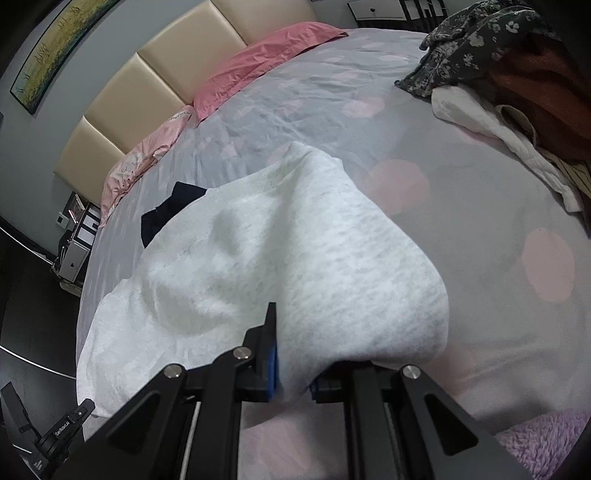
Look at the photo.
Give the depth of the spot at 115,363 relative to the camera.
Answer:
Its depth is about 199 mm.
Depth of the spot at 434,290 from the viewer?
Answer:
85 mm, roughly.
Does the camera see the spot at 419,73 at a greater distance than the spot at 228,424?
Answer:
yes
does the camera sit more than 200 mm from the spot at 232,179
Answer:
yes
